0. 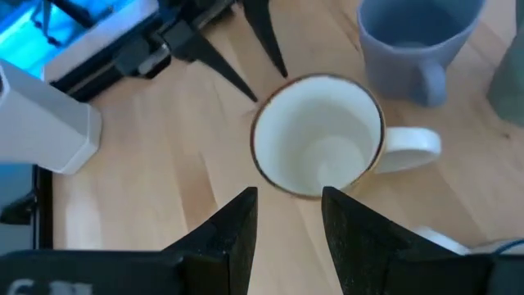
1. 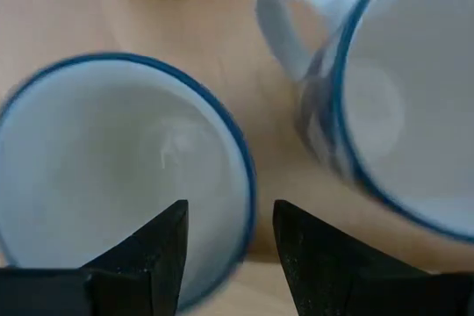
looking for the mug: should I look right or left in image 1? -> right
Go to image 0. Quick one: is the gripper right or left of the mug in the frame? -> left
